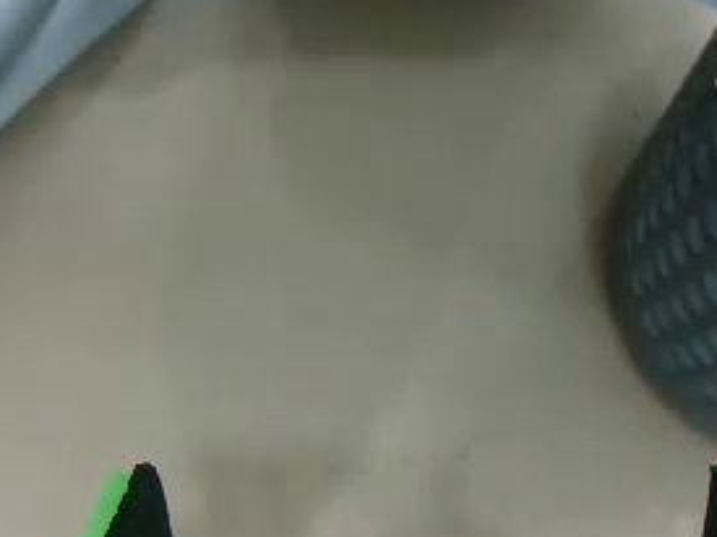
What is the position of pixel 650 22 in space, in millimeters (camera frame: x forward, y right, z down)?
(510, 166, -141)

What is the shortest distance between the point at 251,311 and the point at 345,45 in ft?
0.486

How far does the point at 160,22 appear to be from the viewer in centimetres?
47.7

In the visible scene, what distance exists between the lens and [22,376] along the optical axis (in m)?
0.424

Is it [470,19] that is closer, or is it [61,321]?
[61,321]

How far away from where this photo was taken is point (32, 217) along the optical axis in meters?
0.443

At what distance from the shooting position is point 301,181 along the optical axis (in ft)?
1.520

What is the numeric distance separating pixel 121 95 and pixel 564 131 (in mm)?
230

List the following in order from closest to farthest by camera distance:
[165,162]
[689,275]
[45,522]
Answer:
[689,275], [45,522], [165,162]

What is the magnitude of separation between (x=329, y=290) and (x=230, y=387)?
6.6 centimetres

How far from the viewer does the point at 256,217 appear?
1.494 ft

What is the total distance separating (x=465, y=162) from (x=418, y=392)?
4.69 inches

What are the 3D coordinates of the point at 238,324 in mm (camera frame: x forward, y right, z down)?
(441, -56, 26)

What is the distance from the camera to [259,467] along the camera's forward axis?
426 millimetres

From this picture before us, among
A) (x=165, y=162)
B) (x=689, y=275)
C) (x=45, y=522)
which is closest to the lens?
(x=689, y=275)

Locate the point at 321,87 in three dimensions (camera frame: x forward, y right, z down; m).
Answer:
(0.477, -0.019, -0.092)

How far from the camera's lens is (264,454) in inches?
16.86

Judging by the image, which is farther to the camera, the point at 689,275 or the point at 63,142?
the point at 63,142

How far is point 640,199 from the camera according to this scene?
40.9cm

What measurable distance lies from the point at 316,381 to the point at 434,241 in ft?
0.296

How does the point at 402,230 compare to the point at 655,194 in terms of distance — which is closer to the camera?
the point at 655,194

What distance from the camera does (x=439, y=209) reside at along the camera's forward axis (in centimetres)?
46.7

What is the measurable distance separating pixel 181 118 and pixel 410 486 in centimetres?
21.1
